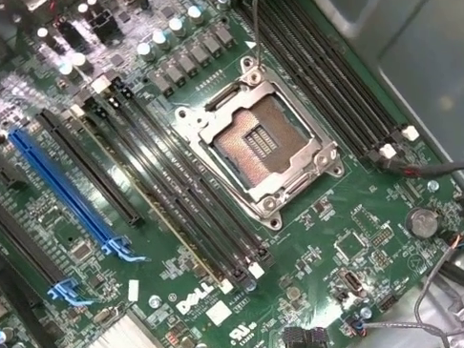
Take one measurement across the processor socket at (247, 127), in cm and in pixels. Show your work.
Actual span ≈ 8.5 cm
Endpoints: (218, 93), (302, 191)
Span in pixels = √((302 - 218)² + (191 - 93)²) = 129 px
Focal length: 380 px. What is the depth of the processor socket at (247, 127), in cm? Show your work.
Depth = focal length × actual span / span in pixels = 380 × 8.5 / 129 = 25.0 cm
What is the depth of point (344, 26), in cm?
25.5
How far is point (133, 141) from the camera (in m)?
0.24
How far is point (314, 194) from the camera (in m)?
0.26
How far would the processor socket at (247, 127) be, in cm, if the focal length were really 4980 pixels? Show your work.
Depth = focal length × actual span / span in pixels = 4980 × 8.5 / 129 = 328.1 cm
